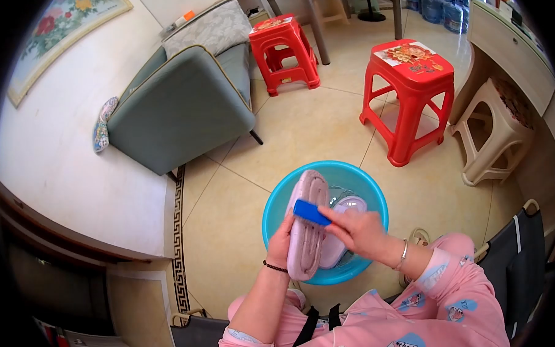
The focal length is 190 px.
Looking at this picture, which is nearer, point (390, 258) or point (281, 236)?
point (390, 258)

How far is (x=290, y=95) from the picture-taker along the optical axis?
1.236 meters

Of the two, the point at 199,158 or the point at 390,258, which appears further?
the point at 199,158

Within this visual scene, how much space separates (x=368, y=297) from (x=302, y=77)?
48.52 inches

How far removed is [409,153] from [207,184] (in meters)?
1.171

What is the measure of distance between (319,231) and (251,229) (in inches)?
23.76

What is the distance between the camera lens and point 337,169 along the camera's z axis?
559mm

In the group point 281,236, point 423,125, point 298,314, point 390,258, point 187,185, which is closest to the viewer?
point 390,258

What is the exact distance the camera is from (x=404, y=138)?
2.102 feet

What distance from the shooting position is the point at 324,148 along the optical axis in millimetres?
964

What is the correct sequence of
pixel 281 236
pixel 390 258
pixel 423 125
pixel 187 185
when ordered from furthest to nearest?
pixel 187 185 > pixel 423 125 > pixel 281 236 > pixel 390 258

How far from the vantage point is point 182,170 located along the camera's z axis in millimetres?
1371

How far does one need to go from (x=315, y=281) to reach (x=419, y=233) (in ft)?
1.673

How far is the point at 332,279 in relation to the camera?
424 mm

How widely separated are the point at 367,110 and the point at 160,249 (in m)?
1.405

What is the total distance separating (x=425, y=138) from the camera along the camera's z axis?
2.168 ft

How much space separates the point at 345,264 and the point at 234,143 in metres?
1.023

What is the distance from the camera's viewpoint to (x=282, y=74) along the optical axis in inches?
44.93

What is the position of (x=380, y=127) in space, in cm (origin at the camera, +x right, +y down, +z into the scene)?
(46.2, -20.8, 74.7)

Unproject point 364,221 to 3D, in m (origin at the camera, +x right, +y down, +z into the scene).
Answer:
(0.144, 0.081, 0.285)

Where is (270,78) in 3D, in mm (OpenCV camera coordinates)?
(-54, -647, 1171)

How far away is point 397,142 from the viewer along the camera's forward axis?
68.7cm
